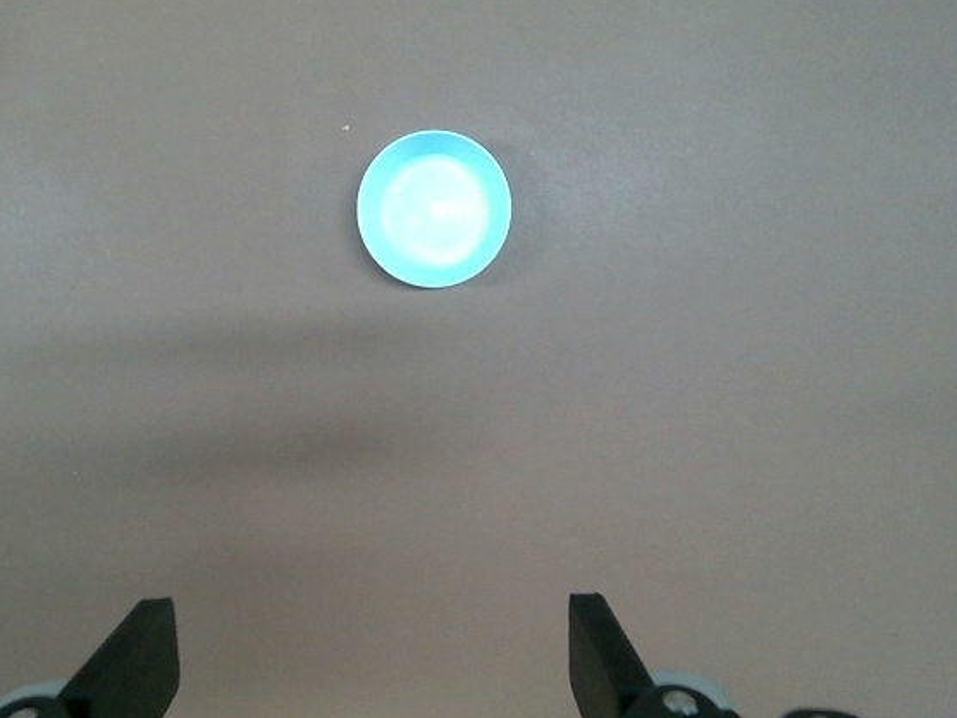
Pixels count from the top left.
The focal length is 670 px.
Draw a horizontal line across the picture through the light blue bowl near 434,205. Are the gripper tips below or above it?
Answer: The gripper tips appear below the light blue bowl near 434,205 in the picture.
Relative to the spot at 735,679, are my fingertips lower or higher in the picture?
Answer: The fingertips are higher in the picture.
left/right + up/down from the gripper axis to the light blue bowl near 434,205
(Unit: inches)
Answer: To center the light blue bowl near 434,205 on the tool axis, the gripper moves 1.1 in to the right and 5.7 in up.
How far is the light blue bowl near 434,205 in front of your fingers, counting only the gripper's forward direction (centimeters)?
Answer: About 40.6 cm along the axis.
